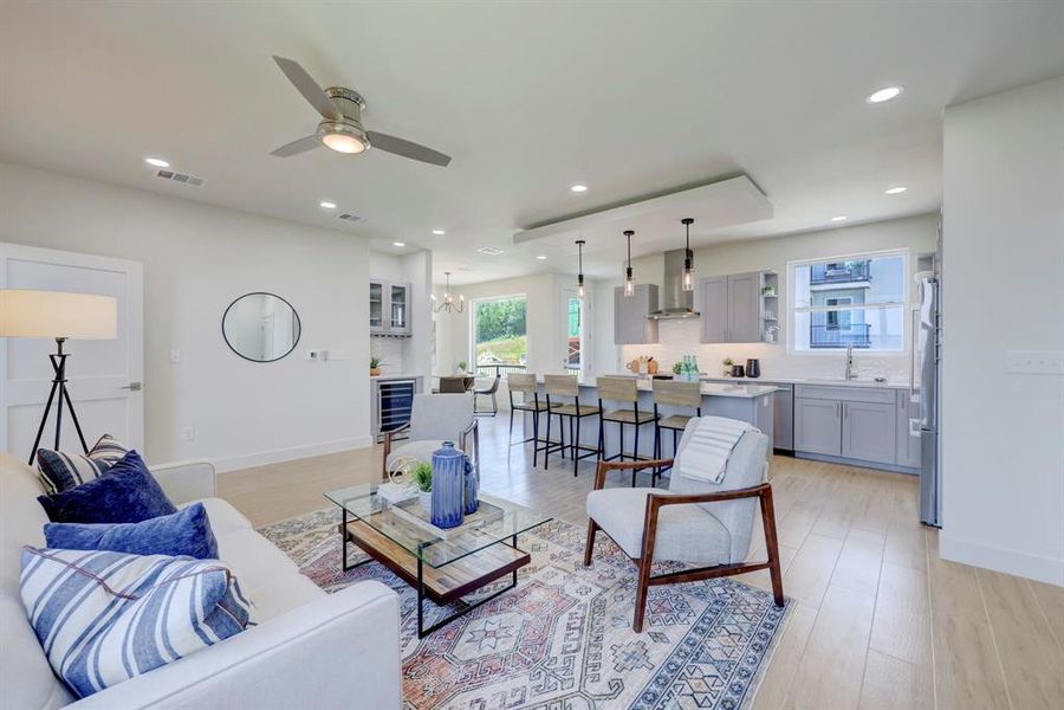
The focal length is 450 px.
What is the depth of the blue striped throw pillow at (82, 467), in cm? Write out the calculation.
Edges: (37, 471), (129, 450)
True span ≈ 33.8 cm
Span in the image = √((129 - 37)² + (471 - 450)²) = 94 px
Depth = focal length · true span / span in the image = 450 · 33.8 / 94 = 161.8 cm
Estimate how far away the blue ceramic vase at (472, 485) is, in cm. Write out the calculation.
Edges: (468, 455), (467, 515)
True span ≈ 30.2 cm
Span in the image = √((468 - 467)² + (515 - 455)²) = 60 px
Depth = focal length · true span / span in the image = 450 · 30.2 / 60 = 226.5 cm
